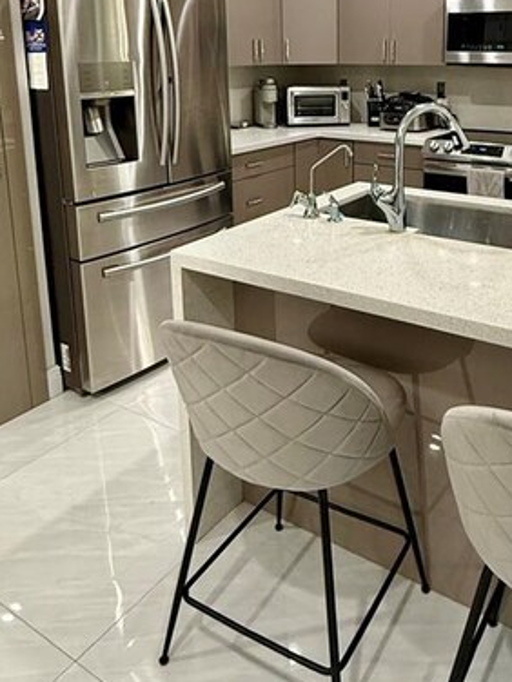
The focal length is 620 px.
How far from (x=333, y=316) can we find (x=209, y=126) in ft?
5.29

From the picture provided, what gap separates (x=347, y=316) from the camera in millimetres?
1679

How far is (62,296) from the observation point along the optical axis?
277 cm

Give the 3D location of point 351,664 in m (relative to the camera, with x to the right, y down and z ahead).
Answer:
(0.26, 0.75, 1.76)

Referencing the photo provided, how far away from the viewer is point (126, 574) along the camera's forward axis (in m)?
2.10

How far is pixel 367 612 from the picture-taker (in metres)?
1.81

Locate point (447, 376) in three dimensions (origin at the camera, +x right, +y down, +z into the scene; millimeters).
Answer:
(483, 74, 1570)

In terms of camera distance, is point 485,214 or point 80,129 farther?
point 80,129

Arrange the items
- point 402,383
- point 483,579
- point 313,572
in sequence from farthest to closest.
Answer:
point 313,572 > point 402,383 > point 483,579

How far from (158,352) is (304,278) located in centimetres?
175

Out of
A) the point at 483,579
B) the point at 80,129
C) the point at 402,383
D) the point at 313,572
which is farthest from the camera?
the point at 80,129

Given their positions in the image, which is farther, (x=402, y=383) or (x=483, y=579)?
(x=402, y=383)

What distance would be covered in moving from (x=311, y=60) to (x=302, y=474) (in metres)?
3.24

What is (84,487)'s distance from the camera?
8.07 feet

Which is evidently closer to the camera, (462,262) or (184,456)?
(462,262)

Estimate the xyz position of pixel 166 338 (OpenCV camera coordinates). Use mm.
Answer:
(-178, -26, 1392)

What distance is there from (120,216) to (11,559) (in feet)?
4.06

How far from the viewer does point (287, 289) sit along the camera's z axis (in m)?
1.49

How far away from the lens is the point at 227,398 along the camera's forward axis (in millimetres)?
1358

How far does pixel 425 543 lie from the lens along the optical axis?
6.07 ft

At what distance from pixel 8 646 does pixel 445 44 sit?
338cm

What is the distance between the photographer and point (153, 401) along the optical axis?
115 inches

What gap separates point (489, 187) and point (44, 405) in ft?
8.01
